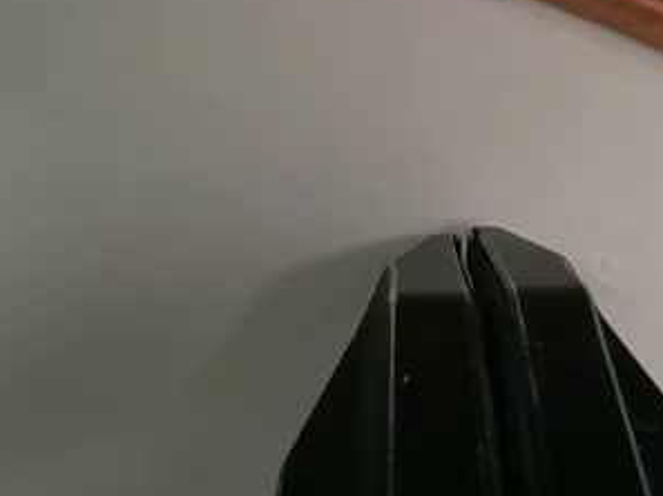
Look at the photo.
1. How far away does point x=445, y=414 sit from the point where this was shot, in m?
around 0.065 meters
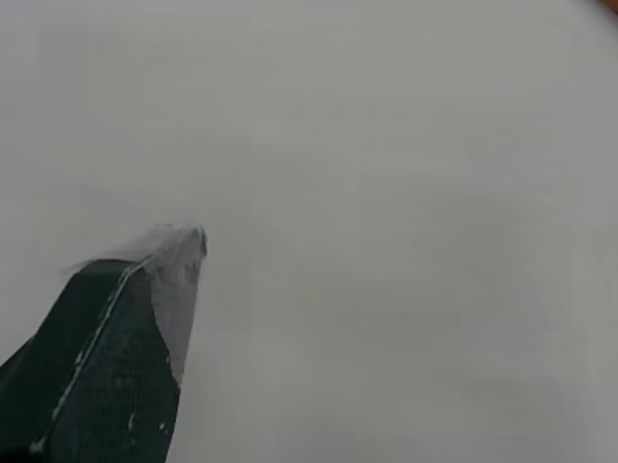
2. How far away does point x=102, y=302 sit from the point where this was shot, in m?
around 0.071 meters
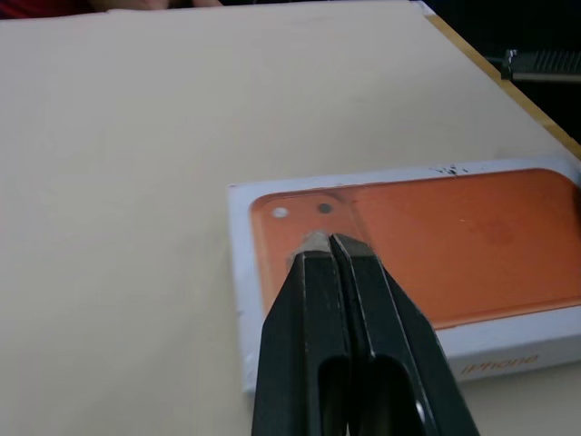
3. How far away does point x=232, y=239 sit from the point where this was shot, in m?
around 0.138 meters
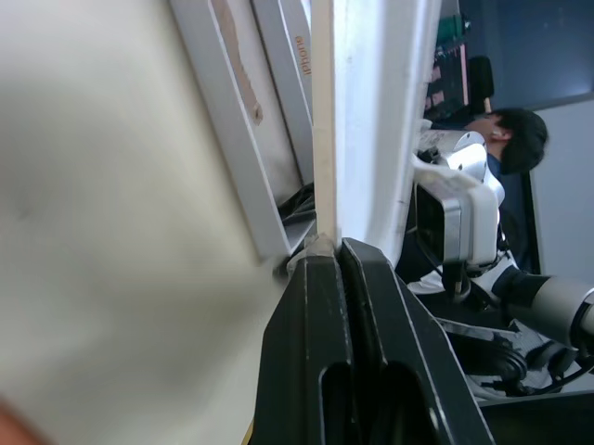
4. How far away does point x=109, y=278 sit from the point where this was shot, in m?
around 0.120 meters
